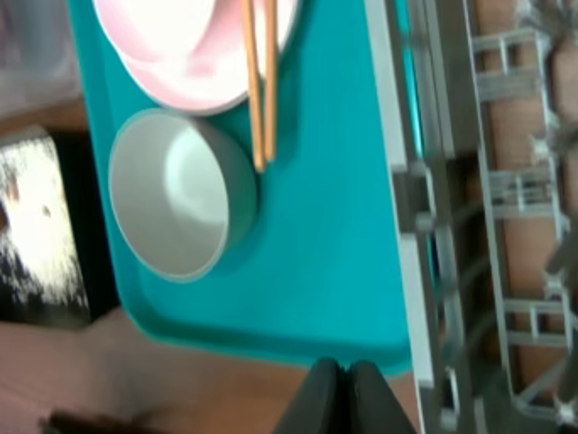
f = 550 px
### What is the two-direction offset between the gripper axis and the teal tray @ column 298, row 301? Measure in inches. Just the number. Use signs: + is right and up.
-1.4, -6.6

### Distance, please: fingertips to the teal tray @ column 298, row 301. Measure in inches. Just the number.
12.1

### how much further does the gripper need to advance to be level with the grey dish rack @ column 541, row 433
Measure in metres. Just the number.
0.137

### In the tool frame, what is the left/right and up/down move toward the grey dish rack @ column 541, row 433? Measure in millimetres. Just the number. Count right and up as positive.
+104, -166

